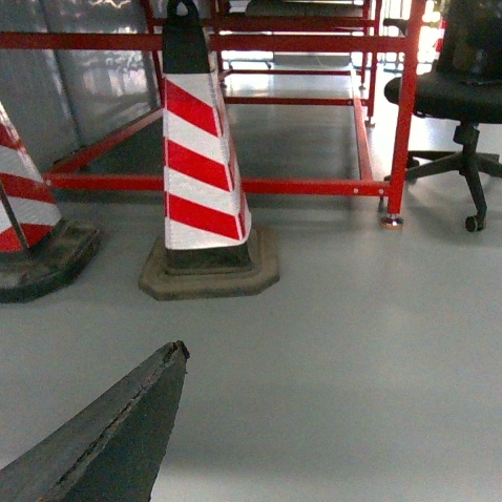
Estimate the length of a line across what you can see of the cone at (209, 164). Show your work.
True size ~ 58.0 cm
Endpoints: (209, 51), (209, 296)
Size in the image = 296 - 51 = 245 px
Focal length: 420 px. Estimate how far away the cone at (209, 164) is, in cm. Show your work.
Distance from the camera = focal length * true size / size in the image = 420 * 58.0 / 245 = 99.4 cm
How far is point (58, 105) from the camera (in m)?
1.691
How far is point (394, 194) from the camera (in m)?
1.360
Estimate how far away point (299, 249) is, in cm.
129.4
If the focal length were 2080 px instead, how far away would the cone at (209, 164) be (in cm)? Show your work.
Distance from the camera = focal length * true size / size in the image = 2080 * 58.0 / 245 = 492.4 cm
